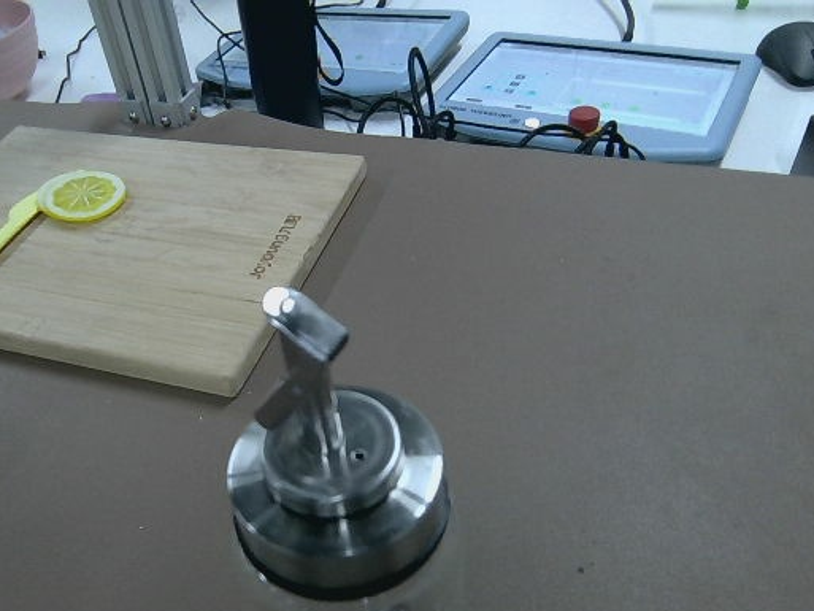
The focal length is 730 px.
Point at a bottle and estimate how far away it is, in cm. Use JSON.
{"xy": [337, 484], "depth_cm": 15.9}
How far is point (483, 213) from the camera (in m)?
0.512
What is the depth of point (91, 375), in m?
0.443
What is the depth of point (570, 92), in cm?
77.0
